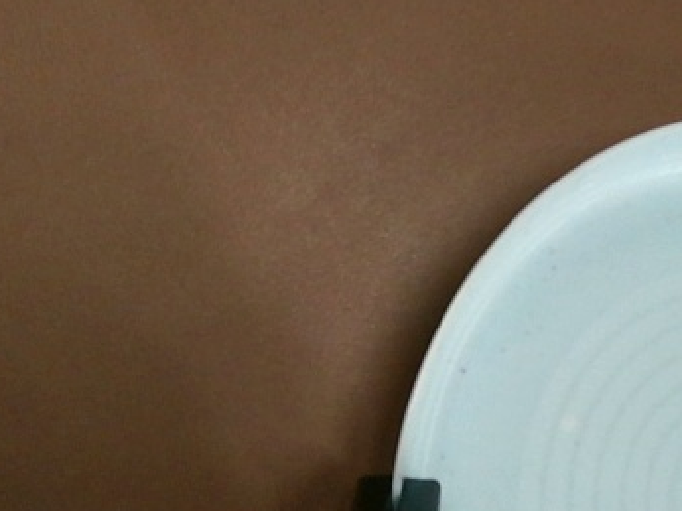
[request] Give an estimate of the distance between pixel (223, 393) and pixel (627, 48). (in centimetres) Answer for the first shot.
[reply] 13.7 centimetres.
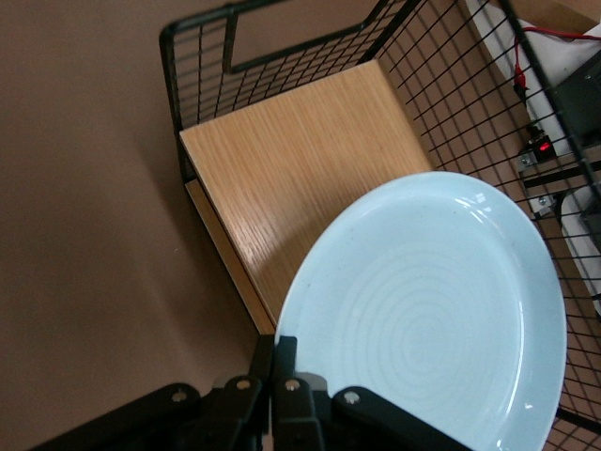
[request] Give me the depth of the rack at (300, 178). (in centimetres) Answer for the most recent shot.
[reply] 24.3 centimetres.
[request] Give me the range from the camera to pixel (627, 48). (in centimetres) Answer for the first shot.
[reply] 19.7 centimetres.
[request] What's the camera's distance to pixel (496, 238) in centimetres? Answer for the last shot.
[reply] 19.6 centimetres.
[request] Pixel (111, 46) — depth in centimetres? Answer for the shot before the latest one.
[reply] 18.5 centimetres.
